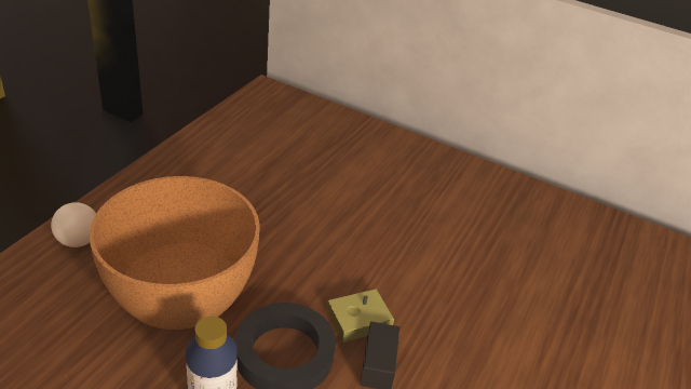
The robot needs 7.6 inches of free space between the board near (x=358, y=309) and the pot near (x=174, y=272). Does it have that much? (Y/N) N
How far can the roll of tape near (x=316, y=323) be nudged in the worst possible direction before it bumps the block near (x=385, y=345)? Around 1.3 inches
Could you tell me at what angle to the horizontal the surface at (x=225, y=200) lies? Around 86°
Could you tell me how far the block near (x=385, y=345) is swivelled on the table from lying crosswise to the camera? Around 82°
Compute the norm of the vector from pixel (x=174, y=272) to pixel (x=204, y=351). Around 8.4 inches
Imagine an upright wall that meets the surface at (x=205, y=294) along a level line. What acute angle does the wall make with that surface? Around 5°
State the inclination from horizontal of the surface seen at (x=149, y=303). Around 83°
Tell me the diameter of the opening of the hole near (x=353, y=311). Around 0.7 inches
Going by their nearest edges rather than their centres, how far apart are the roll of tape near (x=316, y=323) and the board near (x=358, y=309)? Around 0.5 inches
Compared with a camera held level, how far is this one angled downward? Around 39°
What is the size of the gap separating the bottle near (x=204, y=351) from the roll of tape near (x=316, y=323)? Around 0.5 inches
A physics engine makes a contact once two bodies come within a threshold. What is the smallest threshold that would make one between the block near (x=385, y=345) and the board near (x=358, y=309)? Around 0.2 inches
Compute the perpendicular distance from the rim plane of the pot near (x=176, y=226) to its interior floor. Around 3.6 inches
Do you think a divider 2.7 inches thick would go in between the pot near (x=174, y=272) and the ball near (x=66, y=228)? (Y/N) N
